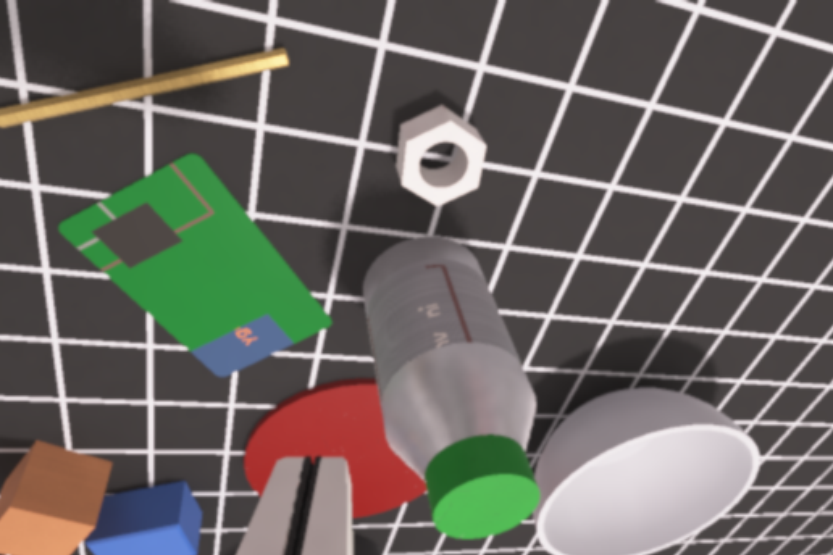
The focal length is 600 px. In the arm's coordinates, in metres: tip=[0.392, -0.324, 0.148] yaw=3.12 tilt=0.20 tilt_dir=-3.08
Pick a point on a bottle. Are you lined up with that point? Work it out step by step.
Bottle: at (451, 386)
Spot straight below the gripper: (304, 206)
Gap right in the picture ≈ 0.036 m
Gap up in the picture ≈ -0.021 m
Picture right, in the arm's axes = (cos(yaw), sin(yaw)) = (cos(3.12), sin(3.12)) = (-1.000, 0.022)
Picture up, in the arm's axes = (-sin(yaw), cos(yaw)) = (-0.022, -1.000)
Move = gap right × picture right + gap up × picture up = 0.036 × (-1.000, 0.022) + (-0.021) × (-0.022, -1.000) = (-0.036, 0.022) m
Target = tip + move = (0.392, -0.324) + (-0.036, 0.022) = (0.356, -0.302) m
Length of the move = √((-0.036)² + 0.022²) = 0.042 m
Lined up (within 0.02 m)? 0.042 ≥ 0.02, so no
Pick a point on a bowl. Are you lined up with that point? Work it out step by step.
Bowl: at (640, 476)
Spot straight below the gripper: (304, 206)
Gap right in the picture ≈ 0.157 m
Gap up in the picture ≈ -0.187 m
Picture right, in the arm's axes = (cos(yaw), sin(yaw)) = (cos(3.12), sin(3.12)) = (-1.000, 0.022)
Picture up, in the arm's axes = (-sin(yaw), cos(yaw)) = (-0.022, -1.000)
Move = gap right × picture right + gap up × picture up = 0.157 × (-1.000, 0.022) + (-0.187) × (-0.022, -1.000) = (-0.153, 0.190) m
Target = tip + move = (0.392, -0.324) + (-0.153, 0.190) = (0.239, -0.134) m
Length of the move = √((-0.153)² + 0.190²) = 0.244 m
Lined up (within 0.02 m)? 0.244 ≥ 0.02, so no
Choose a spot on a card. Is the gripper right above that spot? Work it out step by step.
Card: at (197, 265)
Spot straight below the gripper: (304, 206)
Gap right in the picture ≈ -0.041 m
Gap up in the picture ≈ -0.019 m
Picture right, in the arm's axes = (cos(yaw), sin(yaw)) = (cos(3.12), sin(3.12)) = (-1.000, 0.022)
Picture up, in the arm's axes = (-sin(yaw), cos(yaw)) = (-0.022, -1.000)
Move = gap right × picture right + gap up × picture up = -0.041 × (-1.000, 0.022) + (-0.019) × (-0.022, -1.000) = (0.041, 0.018) m
Target = tip + move = (0.392, -0.324) + (0.041, 0.018) = (0.433, -0.306) m
Length of the move = √(0.041² + 0.018²) = 0.045 m
Lined up (within 0.02 m)? 0.045 ≥ 0.02, so no
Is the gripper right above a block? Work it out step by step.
Block: at (146, 528)
Spot straight below the gripper: (304, 206)
Gap right in the picture ≈ -0.091 m
Gap up in the picture ≈ -0.139 m
Picture right, in the arm's axes = (cos(yaw), sin(yaw)) = (cos(3.12), sin(3.12)) = (-1.000, 0.022)
Picture up, in the arm's axes = (-sin(yaw), cos(yaw)) = (-0.022, -1.000)
Move = gap right × picture right + gap up × picture up = -0.091 × (-1.000, 0.022) + (-0.139) × (-0.022, -1.000) = (0.094, 0.137) m
Target = tip + move = (0.392, -0.324) + (0.094, 0.137) = (0.486, -0.187) m
Length of the move = √(0.094² + 0.137²) = 0.166 m
Lined up (within 0.02 m)? 0.166 ≥ 0.02, so no
